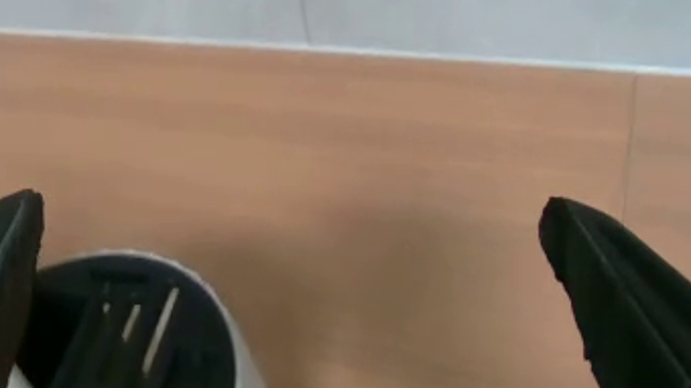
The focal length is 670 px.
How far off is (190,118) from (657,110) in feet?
1.480

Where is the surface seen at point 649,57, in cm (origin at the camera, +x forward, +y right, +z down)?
(64.7, 26.5, -12.0)

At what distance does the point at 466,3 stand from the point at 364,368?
0.359 m

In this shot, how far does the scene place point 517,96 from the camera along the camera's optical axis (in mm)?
668

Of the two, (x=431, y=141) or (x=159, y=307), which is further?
(x=431, y=141)

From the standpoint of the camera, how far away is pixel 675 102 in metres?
0.645

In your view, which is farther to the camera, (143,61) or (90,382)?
(143,61)

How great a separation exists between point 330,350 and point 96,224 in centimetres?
28.3

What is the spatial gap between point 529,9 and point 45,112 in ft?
1.779

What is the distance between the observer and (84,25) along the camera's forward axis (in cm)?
81.1

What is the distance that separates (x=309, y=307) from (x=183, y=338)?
0.867ft

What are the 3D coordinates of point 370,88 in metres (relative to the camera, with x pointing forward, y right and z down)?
(0.703, 0.022, -0.107)

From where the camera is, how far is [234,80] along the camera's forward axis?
2.446ft

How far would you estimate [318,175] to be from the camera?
653 mm

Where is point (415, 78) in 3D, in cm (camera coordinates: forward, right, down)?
(69.7, 6.6, -11.6)

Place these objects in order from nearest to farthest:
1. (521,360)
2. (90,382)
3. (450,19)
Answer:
(90,382) → (521,360) → (450,19)

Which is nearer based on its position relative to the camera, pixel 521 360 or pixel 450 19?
pixel 521 360

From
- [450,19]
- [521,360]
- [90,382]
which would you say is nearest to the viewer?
[90,382]

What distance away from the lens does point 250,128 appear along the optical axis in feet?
2.289

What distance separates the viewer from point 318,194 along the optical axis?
2.099 feet

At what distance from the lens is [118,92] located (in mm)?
766

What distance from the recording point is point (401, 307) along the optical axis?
1.751ft

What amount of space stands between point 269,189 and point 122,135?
20.0 cm
